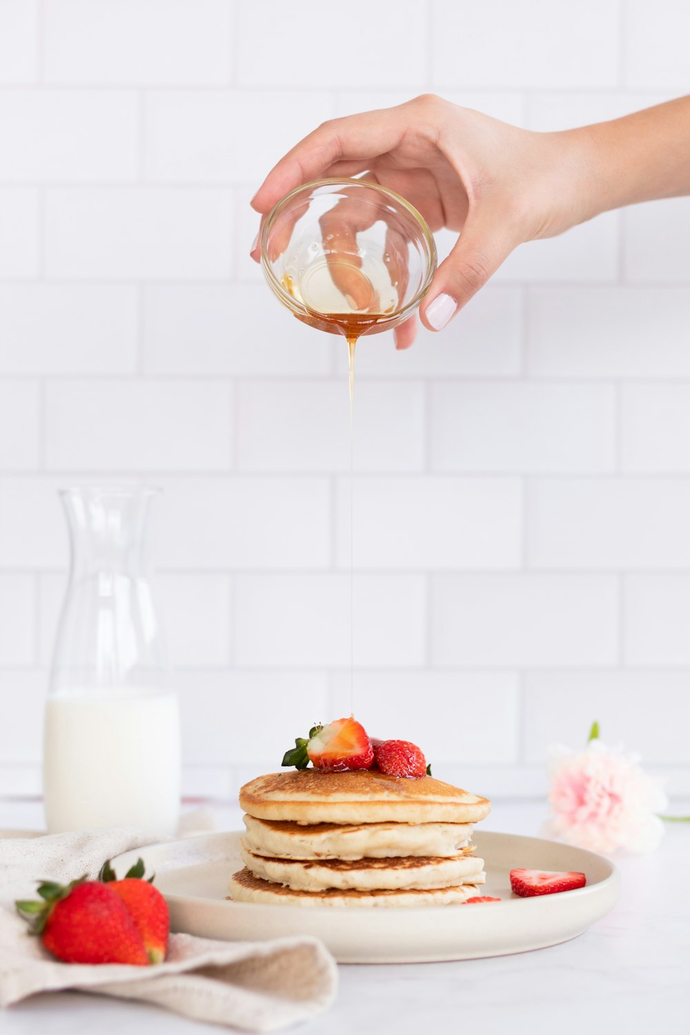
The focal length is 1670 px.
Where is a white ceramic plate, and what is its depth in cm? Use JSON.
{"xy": [390, 927], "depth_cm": 64.4}
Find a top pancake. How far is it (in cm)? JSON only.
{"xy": [358, 798], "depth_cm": 70.5}
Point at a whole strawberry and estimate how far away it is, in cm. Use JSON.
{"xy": [84, 923], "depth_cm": 62.4}
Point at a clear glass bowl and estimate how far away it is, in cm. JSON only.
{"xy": [348, 256], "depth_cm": 81.9}
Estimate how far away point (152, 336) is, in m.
1.062
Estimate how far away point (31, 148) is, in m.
1.058
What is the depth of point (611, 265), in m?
1.067
